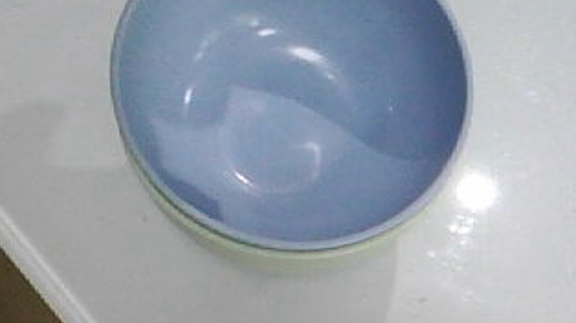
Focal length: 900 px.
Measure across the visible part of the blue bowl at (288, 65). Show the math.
True span: about 13.3 cm
Opposite edges: (127, 4), (447, 164)
Span in pixels = sqrt((447 - 127)^2 + (164 - 4)^2) = 358 px
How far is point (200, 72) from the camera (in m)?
0.371
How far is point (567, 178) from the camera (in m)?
0.410
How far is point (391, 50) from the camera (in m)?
0.372
